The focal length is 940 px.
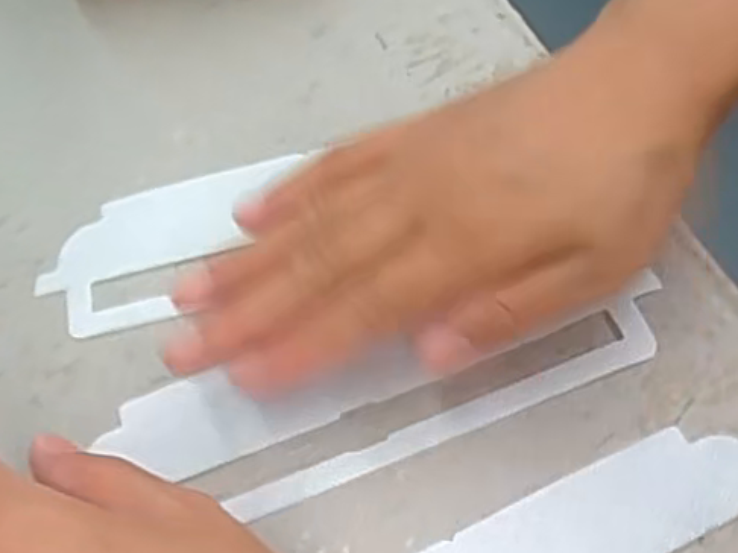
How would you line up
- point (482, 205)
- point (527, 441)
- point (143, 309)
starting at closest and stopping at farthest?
1. point (482, 205)
2. point (527, 441)
3. point (143, 309)

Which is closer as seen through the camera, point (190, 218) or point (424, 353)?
point (424, 353)

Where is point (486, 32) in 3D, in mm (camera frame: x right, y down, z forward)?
(46, -95, 360)

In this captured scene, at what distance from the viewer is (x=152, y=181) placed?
0.35 metres

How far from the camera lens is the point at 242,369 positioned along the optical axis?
0.909 ft

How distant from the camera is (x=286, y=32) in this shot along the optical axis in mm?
375

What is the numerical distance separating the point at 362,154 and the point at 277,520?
0.372 feet

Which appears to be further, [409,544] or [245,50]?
[245,50]

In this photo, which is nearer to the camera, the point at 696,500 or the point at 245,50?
the point at 696,500

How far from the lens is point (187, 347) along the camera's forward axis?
28.0 cm

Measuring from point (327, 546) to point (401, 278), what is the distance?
0.270ft

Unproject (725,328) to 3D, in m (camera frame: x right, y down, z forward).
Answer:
(0.113, 0.017, 0.292)

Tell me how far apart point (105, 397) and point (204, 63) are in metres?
0.14

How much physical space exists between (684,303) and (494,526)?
0.09 meters

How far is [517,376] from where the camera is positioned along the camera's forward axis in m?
0.29

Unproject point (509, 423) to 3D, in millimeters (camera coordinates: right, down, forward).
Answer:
(43, 45, 289)

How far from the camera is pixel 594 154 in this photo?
0.841ft

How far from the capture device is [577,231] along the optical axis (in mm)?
256

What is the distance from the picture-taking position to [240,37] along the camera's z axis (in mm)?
374

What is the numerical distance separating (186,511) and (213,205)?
5.46 inches

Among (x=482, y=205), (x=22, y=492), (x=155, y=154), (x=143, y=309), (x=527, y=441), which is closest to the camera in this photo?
(x=22, y=492)

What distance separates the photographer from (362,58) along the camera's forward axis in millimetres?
365
